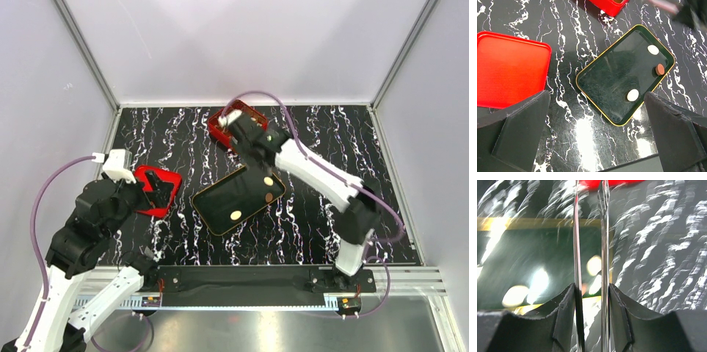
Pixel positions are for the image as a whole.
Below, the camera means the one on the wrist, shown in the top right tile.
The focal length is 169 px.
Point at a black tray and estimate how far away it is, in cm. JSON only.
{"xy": [603, 94], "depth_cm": 46.4}
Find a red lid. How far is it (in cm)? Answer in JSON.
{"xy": [504, 70], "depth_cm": 41.2}
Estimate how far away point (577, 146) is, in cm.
40.8
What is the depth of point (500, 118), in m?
0.081
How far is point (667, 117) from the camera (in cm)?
10.8
